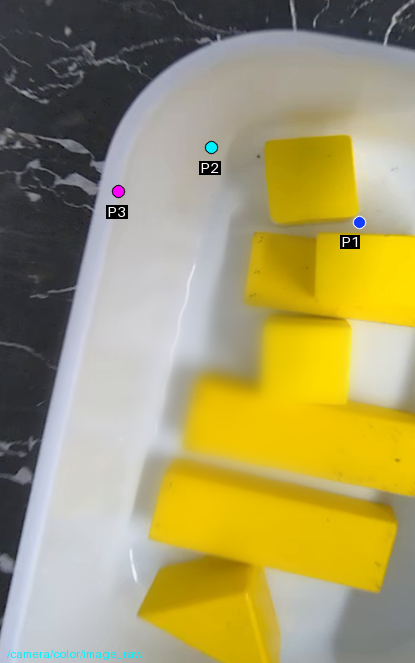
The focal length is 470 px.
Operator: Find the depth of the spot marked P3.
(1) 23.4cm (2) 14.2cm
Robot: (2)
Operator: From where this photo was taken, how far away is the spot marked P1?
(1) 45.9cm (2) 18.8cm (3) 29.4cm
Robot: (2)
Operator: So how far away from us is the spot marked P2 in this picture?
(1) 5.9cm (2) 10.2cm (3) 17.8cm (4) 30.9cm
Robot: (3)
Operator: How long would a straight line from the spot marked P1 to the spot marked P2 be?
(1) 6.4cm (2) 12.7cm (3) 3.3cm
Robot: (1)
